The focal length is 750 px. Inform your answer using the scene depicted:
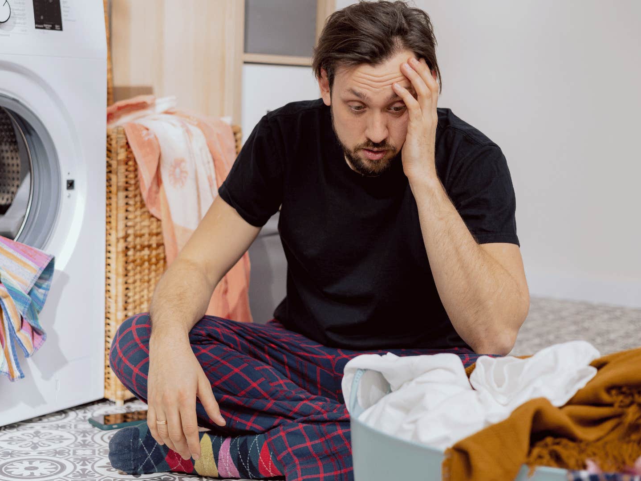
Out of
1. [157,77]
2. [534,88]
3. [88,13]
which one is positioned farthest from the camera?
[534,88]

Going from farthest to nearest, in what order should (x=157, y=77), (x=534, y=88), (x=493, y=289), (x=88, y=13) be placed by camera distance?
(x=534, y=88), (x=157, y=77), (x=88, y=13), (x=493, y=289)

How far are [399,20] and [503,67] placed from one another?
2173mm

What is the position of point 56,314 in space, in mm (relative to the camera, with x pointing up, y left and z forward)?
(-164, 585, 1642)

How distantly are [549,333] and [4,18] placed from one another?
200 centimetres

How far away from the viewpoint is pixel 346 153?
1342 millimetres

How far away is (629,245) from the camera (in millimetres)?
3104

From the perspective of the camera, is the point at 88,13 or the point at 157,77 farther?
the point at 157,77

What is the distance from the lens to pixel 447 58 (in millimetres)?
3417

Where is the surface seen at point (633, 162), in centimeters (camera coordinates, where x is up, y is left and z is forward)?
(31, -126, 306)

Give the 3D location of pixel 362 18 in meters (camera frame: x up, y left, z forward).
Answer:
(0.37, -0.07, 1.25)

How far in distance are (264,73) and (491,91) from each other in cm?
123

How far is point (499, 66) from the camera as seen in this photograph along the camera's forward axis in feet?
10.8

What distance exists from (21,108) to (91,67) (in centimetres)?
20

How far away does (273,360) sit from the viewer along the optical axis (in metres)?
1.40

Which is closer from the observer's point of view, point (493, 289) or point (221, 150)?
point (493, 289)

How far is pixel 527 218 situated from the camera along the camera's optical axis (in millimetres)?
3321

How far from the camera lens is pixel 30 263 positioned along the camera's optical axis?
1.53 meters

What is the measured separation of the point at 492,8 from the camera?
3.28 metres

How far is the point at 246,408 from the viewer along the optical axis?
129cm

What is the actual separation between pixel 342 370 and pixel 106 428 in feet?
1.89

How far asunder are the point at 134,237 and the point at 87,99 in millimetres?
335

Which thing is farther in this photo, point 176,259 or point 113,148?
point 113,148
